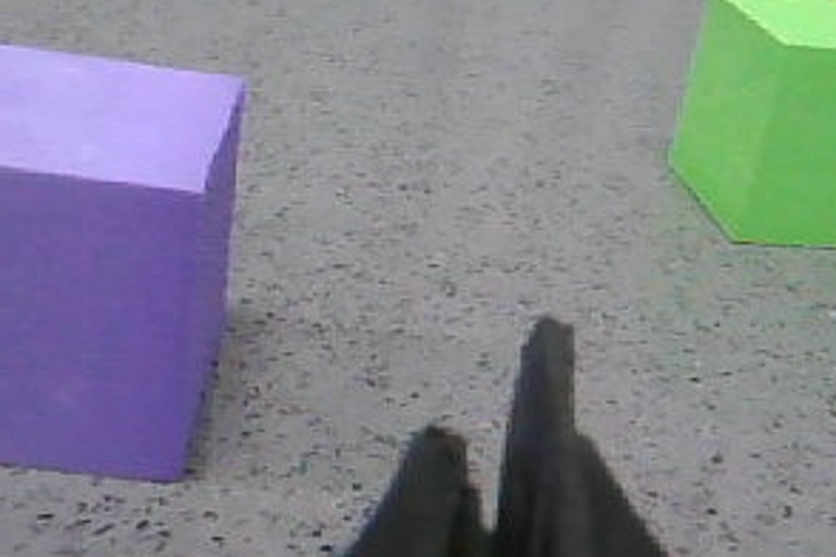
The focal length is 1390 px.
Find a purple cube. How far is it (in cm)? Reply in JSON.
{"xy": [38, 200], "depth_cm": 23.5}
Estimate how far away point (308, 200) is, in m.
0.386
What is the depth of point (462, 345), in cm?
32.5
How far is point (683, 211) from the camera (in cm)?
42.5
